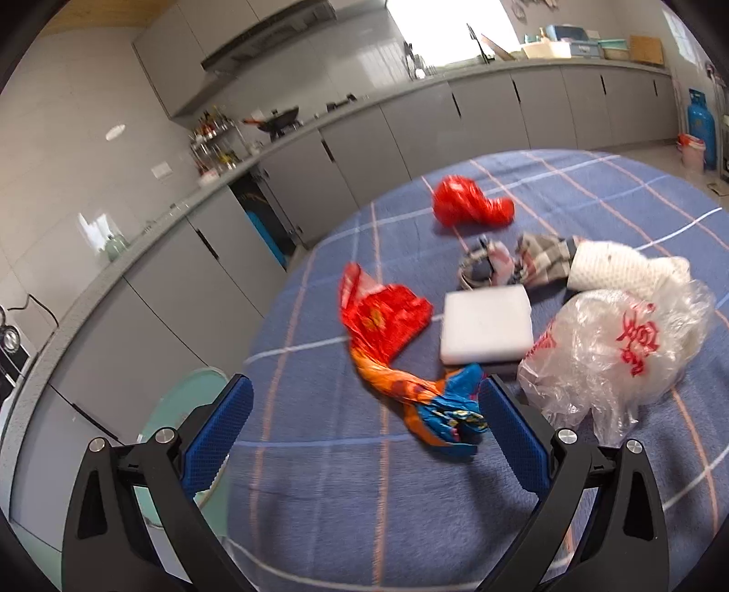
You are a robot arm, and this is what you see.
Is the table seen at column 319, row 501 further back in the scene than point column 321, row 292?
nope
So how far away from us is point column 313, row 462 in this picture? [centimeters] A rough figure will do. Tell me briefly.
Point column 313, row 462 sits 15 centimeters from the camera.
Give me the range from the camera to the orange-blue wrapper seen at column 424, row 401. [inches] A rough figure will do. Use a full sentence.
The z-distance from the camera to the orange-blue wrapper seen at column 424, row 401 is 5 inches.
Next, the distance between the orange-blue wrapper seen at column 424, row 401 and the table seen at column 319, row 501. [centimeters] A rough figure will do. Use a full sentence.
The real-world distance between the orange-blue wrapper seen at column 424, row 401 and the table seen at column 319, row 501 is approximately 8 centimeters.
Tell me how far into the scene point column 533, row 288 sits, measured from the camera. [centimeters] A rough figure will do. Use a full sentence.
The distance from the camera to point column 533, row 288 is 19 centimeters.
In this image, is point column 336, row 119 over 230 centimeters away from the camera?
nope
